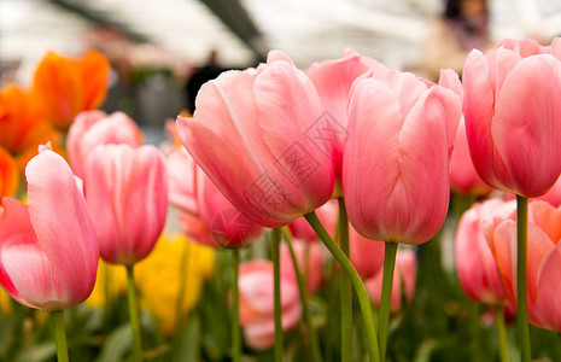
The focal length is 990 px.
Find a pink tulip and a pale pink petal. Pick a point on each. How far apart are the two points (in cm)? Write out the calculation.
Pink tulip: pixel (399, 155), depth ≈ 42.0 cm
Pale pink petal: pixel (369, 156), depth ≈ 41.9 cm
Difference in the image plane ≈ 1.3 cm
Depth difference = 42.0 − 41.9 = 0.1 cm
Total distance = √(difference in the image plane² + depth difference²) = √(1.3² + 0.1²) = 1.3 cm
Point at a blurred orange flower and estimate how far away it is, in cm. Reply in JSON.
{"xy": [70, 86], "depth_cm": 74.6}
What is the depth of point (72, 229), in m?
0.43
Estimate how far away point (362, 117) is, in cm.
41.9
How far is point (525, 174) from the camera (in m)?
0.43
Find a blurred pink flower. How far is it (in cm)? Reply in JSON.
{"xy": [480, 254], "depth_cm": 55.3}
